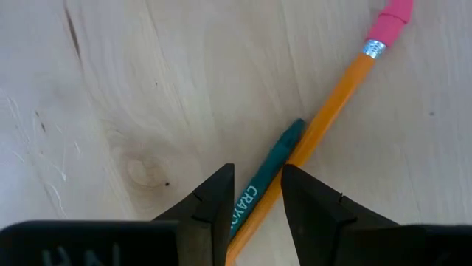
Rotate this image 180 degrees: would the teal crayon at (265,181) then appear higher than the pencil at (324,125)?
Answer: yes
Is more or less of the pencil at (324,125) found on the photo's right half than on its left half?
Answer: more
